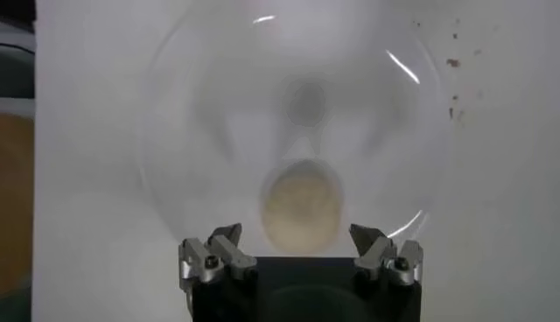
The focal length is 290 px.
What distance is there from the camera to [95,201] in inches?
11.67

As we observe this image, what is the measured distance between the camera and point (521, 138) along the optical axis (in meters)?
0.327

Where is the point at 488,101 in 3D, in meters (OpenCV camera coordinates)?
(0.233, -0.069, 0.322)

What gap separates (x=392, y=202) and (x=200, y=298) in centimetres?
24.3

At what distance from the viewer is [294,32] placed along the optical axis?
0.293 m

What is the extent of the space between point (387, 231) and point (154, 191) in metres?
0.254

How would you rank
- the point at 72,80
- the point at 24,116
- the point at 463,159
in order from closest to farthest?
the point at 72,80
the point at 463,159
the point at 24,116

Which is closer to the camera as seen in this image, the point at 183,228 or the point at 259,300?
the point at 259,300

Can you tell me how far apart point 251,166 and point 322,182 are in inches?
3.08

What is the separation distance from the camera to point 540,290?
33.9cm

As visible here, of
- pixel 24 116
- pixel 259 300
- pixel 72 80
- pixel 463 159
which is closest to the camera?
pixel 259 300

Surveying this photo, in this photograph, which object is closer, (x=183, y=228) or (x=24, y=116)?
(x=183, y=228)

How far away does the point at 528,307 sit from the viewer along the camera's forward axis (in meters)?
0.339

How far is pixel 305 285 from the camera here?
143mm

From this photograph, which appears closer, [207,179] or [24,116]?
[207,179]

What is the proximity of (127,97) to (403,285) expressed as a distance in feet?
0.977

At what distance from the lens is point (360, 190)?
314 mm

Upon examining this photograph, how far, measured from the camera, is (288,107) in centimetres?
30.4

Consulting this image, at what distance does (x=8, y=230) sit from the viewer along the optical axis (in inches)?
41.43

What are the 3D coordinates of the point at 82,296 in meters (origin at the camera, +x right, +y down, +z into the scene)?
(-0.211, 0.141, 0.299)

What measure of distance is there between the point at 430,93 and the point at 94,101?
0.348 m

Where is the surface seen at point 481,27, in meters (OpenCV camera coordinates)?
(0.222, -0.150, 0.317)

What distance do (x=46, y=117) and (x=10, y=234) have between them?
1126 mm
